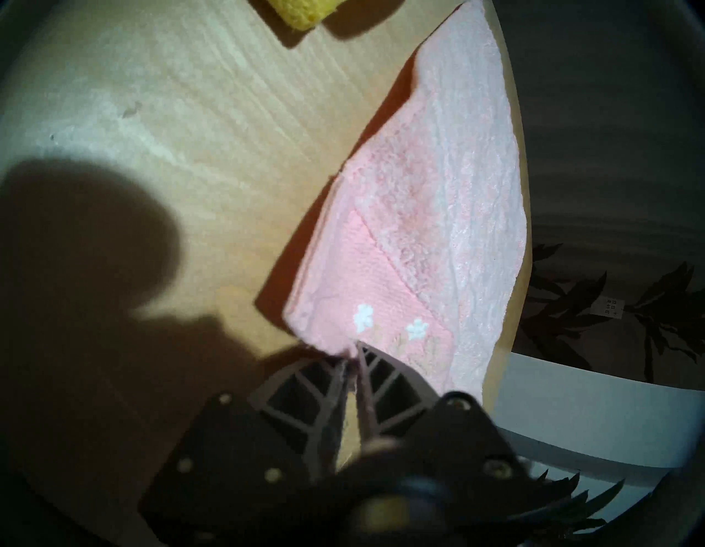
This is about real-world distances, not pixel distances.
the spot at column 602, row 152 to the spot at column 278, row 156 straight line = 108.9 centimetres.
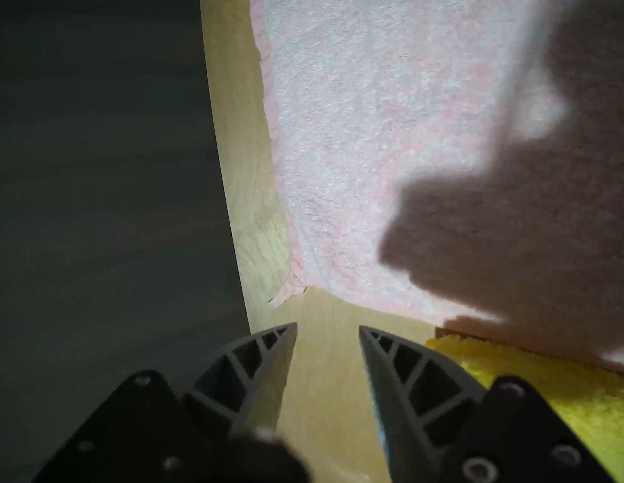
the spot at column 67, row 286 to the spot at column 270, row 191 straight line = 66.9 centimetres.
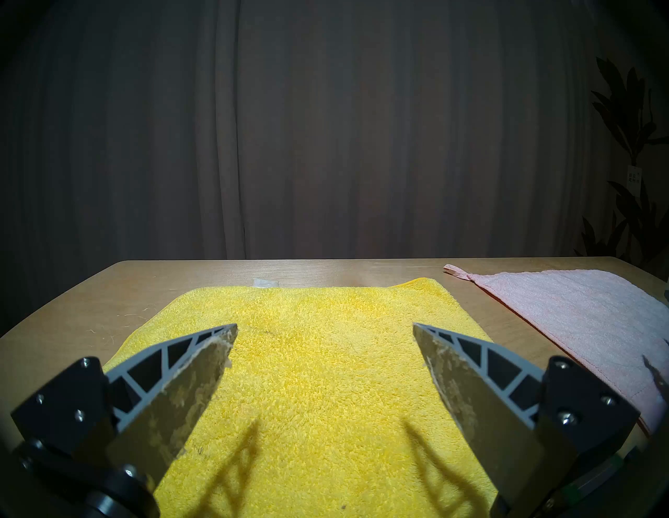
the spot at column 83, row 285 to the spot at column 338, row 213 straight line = 80.8 centimetres.
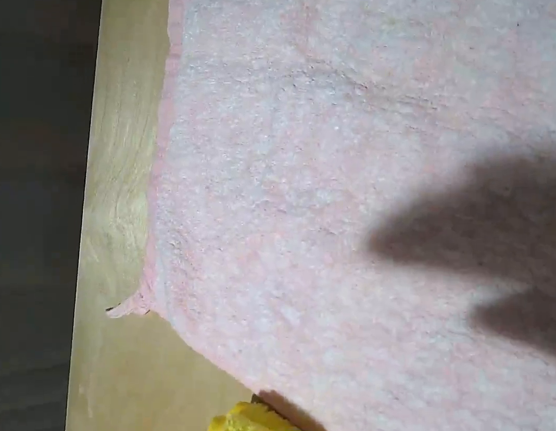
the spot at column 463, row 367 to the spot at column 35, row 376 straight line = 105.2 centimetres.
